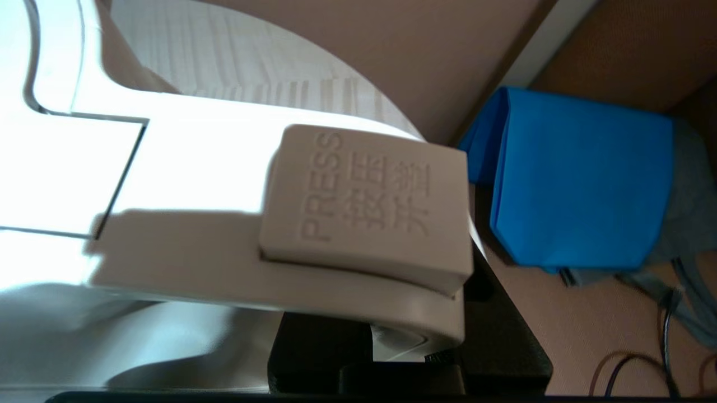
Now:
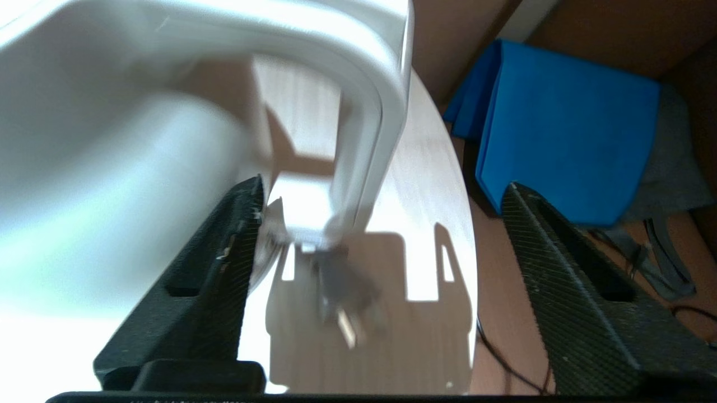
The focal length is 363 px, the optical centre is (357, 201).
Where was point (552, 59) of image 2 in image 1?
[559, 102]
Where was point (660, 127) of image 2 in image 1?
[678, 163]
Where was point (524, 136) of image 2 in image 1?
[538, 182]
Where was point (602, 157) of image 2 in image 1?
[620, 198]
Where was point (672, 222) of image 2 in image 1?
[702, 260]
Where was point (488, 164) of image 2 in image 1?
[502, 213]
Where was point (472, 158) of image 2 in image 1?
[485, 205]
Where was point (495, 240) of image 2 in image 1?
[515, 290]
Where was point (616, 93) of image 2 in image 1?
[628, 131]
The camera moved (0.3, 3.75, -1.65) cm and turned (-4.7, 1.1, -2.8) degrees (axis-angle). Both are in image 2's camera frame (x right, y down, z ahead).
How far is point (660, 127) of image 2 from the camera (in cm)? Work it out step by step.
Same point in image 1: (678, 163)
Lens distortion: small
Without the rotation = (678, 163) rotated by (4.7, -1.1, 2.8) degrees = (671, 149)
Disparity in y = 149 − 127 = 22 px
Pixels from centre = 149 − 201 = -52 px
Depth = (focal length × move down − pixels from centre × move ahead) / disparity = (363 × 3.75 − (-52) × (-1.65)) / 22 = (1361.25 − 85.8) / 22 = 1275.45 / 22 = 58.0 cm
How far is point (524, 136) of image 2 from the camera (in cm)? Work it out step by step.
Same point in image 1: (538, 182)
Lens distortion: small
Without the rotation = (538, 182) rotated by (4.7, -1.1, 2.8) degrees = (532, 161)
Disparity in y = 161 − 136 = 25 px
Pixels from centre = 161 − 201 = -40 px
Depth = (focal length × move down − pixels from centre × move ahead) / disparity = (363 × 3.75 − (-40) × (-1.65)) / 25 = (1361.25 − 66) / 25 = 1295.25 / 25 = 51.8 cm
